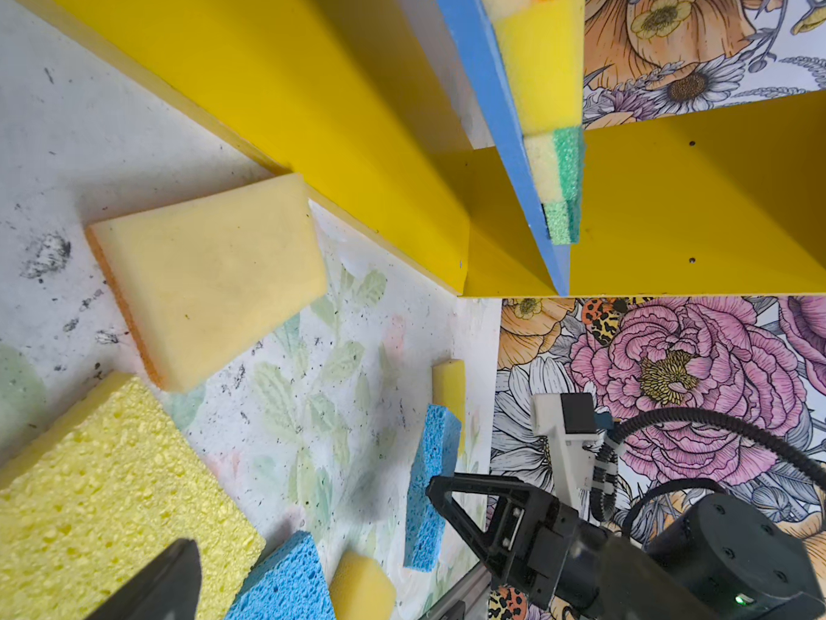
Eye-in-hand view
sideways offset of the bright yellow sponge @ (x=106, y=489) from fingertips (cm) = left by 10.9
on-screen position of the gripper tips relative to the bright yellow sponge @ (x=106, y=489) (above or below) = below
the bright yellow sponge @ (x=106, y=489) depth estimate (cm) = 15.3
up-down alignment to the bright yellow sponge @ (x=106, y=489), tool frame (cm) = down by 3.1
